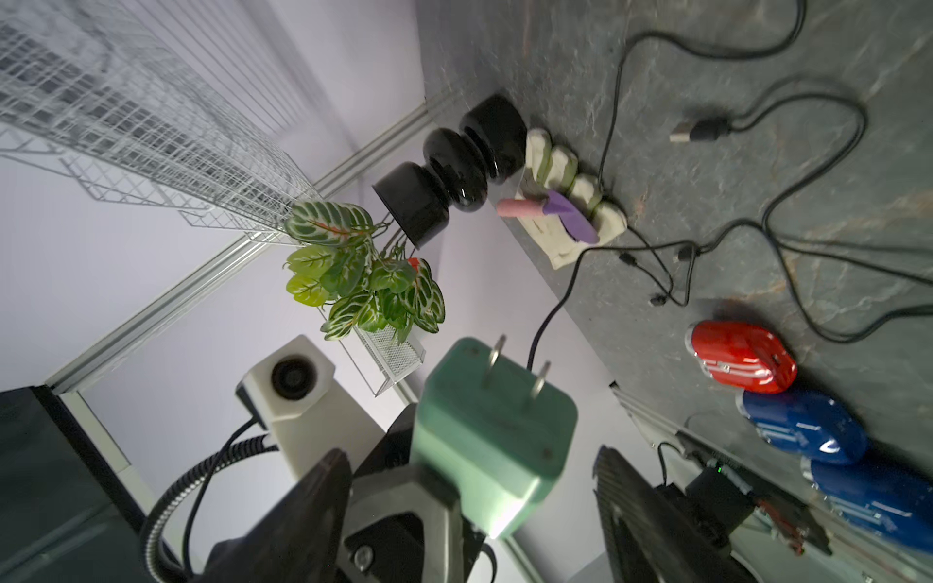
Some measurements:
**lateral/vertical alignment correction for the green adapter
Measure in mm. Digits only. Positive means right and down.**
[6, -22]

